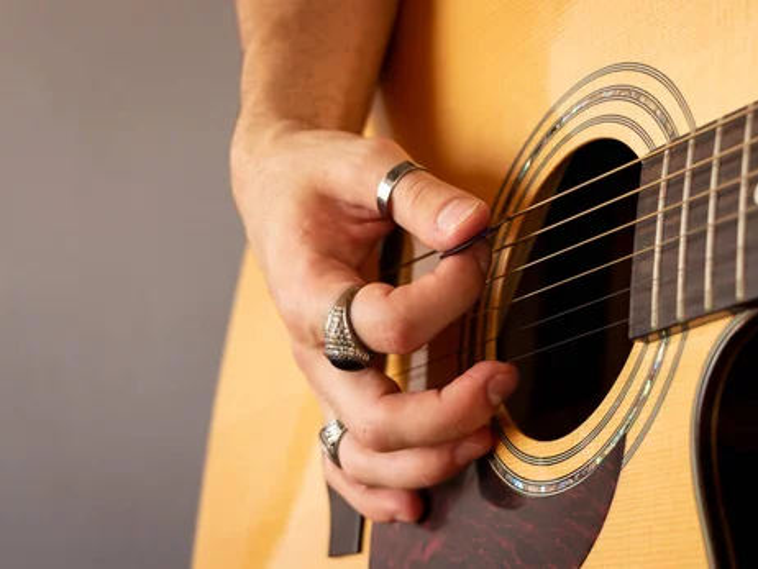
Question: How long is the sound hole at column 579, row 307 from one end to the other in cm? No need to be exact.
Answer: 10cm.

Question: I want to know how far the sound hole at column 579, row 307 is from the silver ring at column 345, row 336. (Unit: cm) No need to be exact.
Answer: 8cm.

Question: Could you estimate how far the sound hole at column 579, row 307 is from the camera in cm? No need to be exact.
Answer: 45cm.

